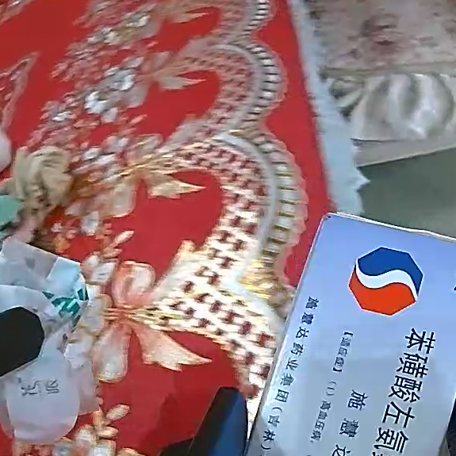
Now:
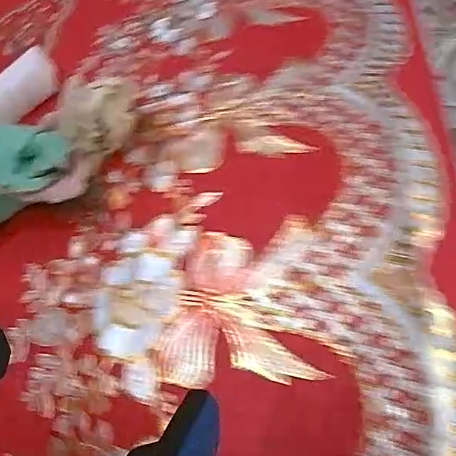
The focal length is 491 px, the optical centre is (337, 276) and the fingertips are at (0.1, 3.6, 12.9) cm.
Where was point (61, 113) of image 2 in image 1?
[13, 179]
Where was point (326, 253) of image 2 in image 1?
[210, 267]
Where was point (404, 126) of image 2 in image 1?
[272, 159]
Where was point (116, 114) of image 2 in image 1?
[54, 177]
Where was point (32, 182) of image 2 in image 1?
out of view
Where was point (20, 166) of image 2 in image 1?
out of view
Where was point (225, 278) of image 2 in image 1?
[136, 296]
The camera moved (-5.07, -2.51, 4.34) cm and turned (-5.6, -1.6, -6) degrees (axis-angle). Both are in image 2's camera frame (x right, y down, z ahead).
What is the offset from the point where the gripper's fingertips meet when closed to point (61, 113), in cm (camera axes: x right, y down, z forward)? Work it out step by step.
In image 1: (13, 179)
Lens distortion: too large to triangulate
Depth: about 22.7 cm
Right of the camera: about -15.1 cm
Down from the camera: about -8.9 cm
From the fingertips = (right, down, depth) - fingertips = (-15.1, -8.9, 22.7) - (0.1, 3.6, 12.9) = (-15.2, -12.5, 9.8) cm
If I closed now, would that point be between the fingertips? no
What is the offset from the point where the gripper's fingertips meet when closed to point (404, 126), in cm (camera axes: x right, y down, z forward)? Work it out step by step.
In image 1: (272, 159)
Lens distortion: small
Corrected for the turn = (272, 159) rotated by (5.6, 1.6, 6) degrees = (300, 102)
Parallax in x = 300 - 404 = -104 px
Pixels from centre = 300 - 337 = -37 px
Depth = (focal length * move right - pixels from centre * move ahead) / parallax = (491 * (-5.07) - (-37) * 4.34) / (-104) = (-2489.37 - (-160.58)) / (-104) = -2328.79 / (-104) = 22.4 cm
Right of the camera: about 3.2 cm
Down from the camera: about -7.1 cm
From the fingertips = (right, down, depth) - fingertips = (3.2, -7.1, 22.4) - (0.1, 3.6, 12.9) = (3.1, -10.7, 9.5) cm
If I closed now, would that point be between the fingertips? no
